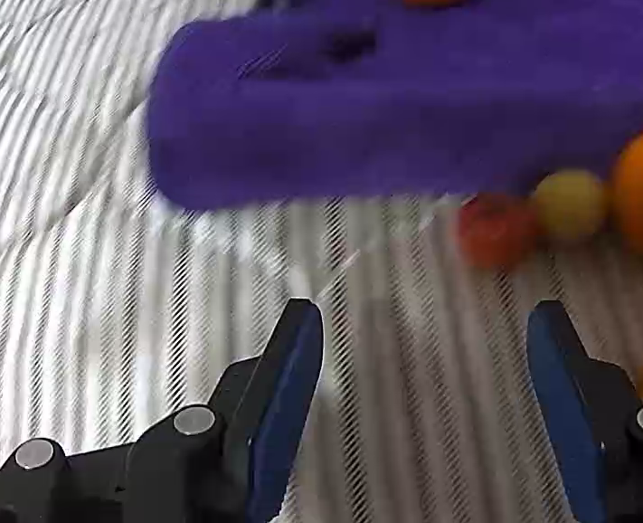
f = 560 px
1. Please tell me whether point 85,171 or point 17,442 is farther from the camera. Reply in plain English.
As for point 85,171 and point 17,442, the farther away is point 85,171.
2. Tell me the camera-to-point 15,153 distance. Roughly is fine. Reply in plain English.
From where the picture was taken, point 15,153 is about 20 centimeters away.
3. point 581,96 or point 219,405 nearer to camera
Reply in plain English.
Looking at point 581,96 and point 219,405, the camera sits closer to point 219,405.
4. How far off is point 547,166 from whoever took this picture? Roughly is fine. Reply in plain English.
Point 547,166 is at a depth of 15 centimeters.
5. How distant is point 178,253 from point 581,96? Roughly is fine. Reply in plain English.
In the real scene, point 581,96 and point 178,253 are separated by 13 centimeters, point to point.
